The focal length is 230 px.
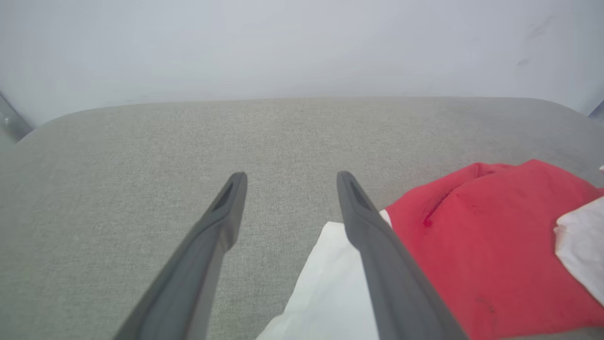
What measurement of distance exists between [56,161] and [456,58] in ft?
2.798

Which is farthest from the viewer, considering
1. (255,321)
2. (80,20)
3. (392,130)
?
(80,20)

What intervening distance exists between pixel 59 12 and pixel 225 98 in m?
0.362

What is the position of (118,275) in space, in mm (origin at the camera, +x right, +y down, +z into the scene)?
(-152, 94, 186)

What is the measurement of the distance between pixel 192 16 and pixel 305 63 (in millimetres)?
262

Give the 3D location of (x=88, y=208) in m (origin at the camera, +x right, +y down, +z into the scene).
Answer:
(-0.219, 0.047, 0.230)

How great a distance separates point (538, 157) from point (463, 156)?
129 millimetres

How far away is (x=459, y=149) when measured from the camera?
32.1 cm

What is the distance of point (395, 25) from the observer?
1.753 feet

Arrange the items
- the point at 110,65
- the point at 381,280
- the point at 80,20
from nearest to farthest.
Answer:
1. the point at 381,280
2. the point at 80,20
3. the point at 110,65

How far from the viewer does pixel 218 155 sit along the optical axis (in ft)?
0.953

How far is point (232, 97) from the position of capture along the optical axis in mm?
605

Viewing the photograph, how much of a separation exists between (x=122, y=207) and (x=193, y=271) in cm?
22.9

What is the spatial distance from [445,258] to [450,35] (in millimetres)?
604

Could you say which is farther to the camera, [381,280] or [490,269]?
[490,269]

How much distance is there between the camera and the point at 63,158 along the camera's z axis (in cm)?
28.4

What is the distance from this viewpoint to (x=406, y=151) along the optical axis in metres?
0.311

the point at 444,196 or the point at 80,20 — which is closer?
the point at 444,196

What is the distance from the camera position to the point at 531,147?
341mm

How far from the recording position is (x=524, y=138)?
0.360 meters

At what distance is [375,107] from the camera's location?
40.9cm

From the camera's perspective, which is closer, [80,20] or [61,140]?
[61,140]

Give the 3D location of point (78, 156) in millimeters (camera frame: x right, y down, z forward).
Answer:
(-287, -9, 287)
